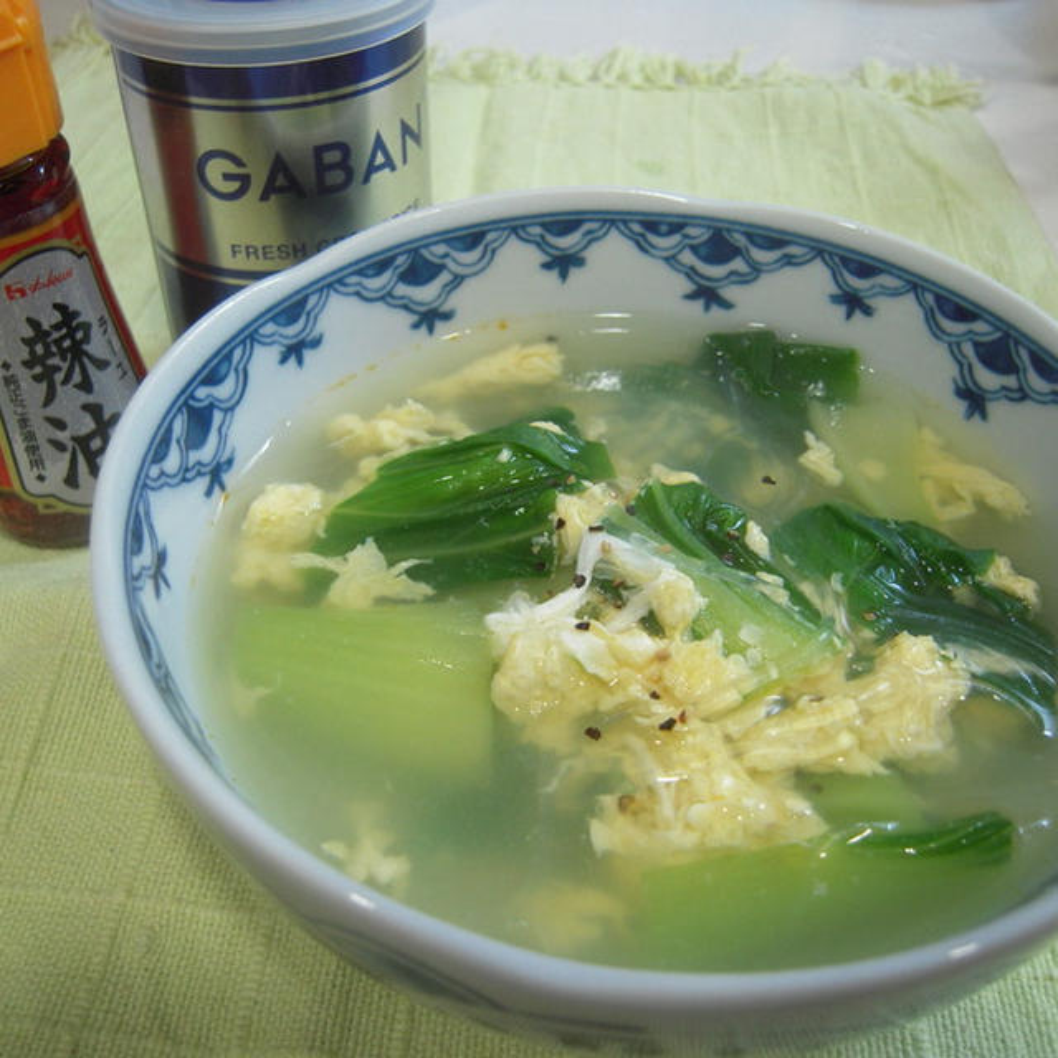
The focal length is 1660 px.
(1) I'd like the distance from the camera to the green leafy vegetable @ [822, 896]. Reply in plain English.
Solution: The camera sees the green leafy vegetable @ [822, 896] at a depth of 20.3 centimeters.
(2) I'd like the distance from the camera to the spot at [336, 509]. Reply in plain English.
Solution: The camera sees the spot at [336, 509] at a depth of 25.4 centimeters.
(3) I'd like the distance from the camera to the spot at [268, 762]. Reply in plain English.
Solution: The camera sees the spot at [268, 762] at a depth of 22.3 centimeters.
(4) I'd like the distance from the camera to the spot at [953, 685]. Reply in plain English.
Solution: The camera sees the spot at [953, 685] at a depth of 23.0 centimeters.
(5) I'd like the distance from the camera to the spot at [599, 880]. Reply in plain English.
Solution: The camera sees the spot at [599, 880] at a depth of 21.2 centimeters.
